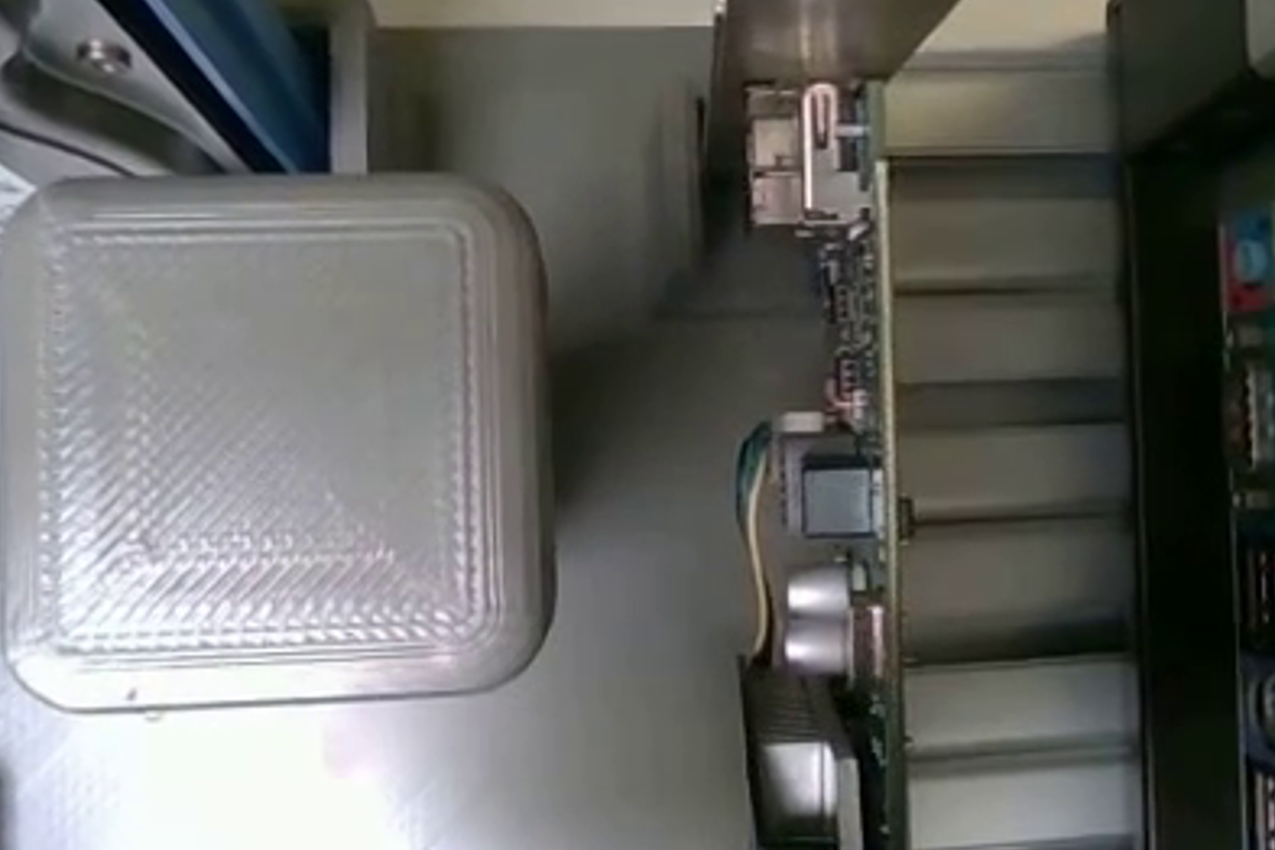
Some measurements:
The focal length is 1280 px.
To fit around the square translucent plastic cover, the fingers should spread 2.7 centimeters.
The square translucent plastic cover is at a depth of 6.3 centimeters.
